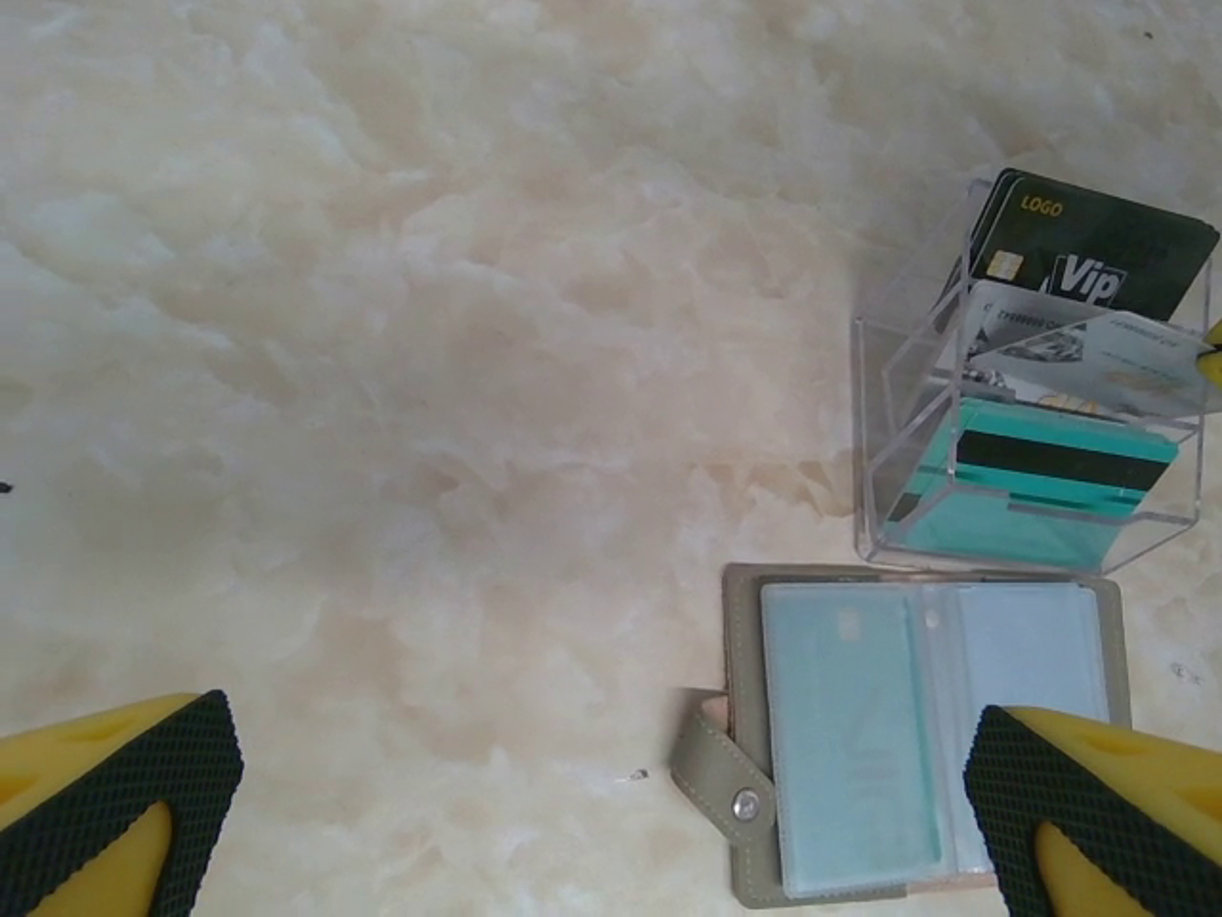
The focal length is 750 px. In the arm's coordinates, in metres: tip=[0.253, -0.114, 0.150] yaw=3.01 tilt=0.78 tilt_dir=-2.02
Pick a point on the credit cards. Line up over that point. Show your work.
Credit cards: pixel (1041, 480)
Spot straight below the gripper: (463, 701)
Offset right in the picture: about 0.185 m
Offset up in the picture: about 0.073 m
Picture right, in the arm's axes = (cos(yaw), sin(yaw)) = (cos(3.01), sin(3.01)) = (-0.991, 0.131)
Picture up, in the arm's axes = (-sin(yaw), cos(yaw)) = (-0.131, -0.991)
Move = offset right * picture right + offset up * picture up = 0.185 * (-0.991, 0.131) + 0.073 * (-0.131, -0.991) = (-0.193, -0.048) m
Goal = tip + move = (0.253, -0.114) + (-0.193, -0.048) = (0.060, -0.162) m
Length of the move = sqrt((-0.193)^2 + (-0.048)^2) = 0.199 m
Lined up already (within 0.02 m)? 0.199 >= 0.02, so no
